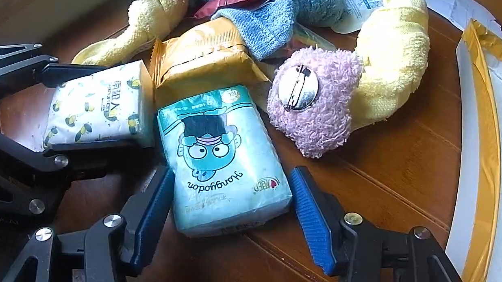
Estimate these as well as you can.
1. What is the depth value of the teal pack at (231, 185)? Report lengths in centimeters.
about 10.7 cm
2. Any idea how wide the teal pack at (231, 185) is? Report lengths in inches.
about 1.9 in
